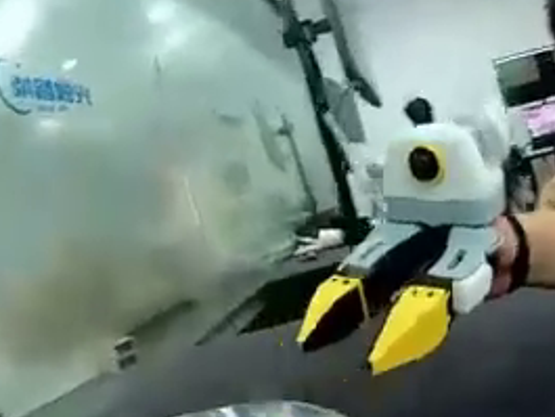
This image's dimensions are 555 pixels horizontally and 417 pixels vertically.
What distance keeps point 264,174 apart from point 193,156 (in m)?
0.624

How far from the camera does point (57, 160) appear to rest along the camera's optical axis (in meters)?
0.727

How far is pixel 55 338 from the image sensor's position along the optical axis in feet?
2.099

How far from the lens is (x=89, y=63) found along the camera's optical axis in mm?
859

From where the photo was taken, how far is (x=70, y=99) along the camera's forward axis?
2.569ft

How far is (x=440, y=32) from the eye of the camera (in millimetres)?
3339

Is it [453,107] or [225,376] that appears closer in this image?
[225,376]

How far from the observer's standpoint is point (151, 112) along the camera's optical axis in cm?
109.4

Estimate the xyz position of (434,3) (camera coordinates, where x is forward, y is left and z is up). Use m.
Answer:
(3.303, -1.288, 1.774)

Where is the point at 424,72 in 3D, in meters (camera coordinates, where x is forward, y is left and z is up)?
(3.435, -1.196, 1.159)

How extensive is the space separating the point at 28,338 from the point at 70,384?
0.117m

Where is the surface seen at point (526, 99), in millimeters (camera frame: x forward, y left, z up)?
(2890, -1845, 874)

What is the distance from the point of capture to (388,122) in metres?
3.585

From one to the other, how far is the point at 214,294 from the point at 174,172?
0.352 metres

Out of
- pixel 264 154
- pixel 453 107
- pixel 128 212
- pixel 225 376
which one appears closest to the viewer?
pixel 225 376

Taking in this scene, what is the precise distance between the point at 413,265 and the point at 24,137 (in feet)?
2.132

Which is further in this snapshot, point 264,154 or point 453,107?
point 453,107

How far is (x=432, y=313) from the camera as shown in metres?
0.213

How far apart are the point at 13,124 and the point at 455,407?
737mm

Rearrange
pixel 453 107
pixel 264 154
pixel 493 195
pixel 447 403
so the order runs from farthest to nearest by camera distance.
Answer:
pixel 453 107
pixel 264 154
pixel 447 403
pixel 493 195

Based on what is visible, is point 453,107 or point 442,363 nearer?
point 442,363

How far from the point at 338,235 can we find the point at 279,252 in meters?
0.300

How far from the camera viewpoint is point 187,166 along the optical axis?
1.222m
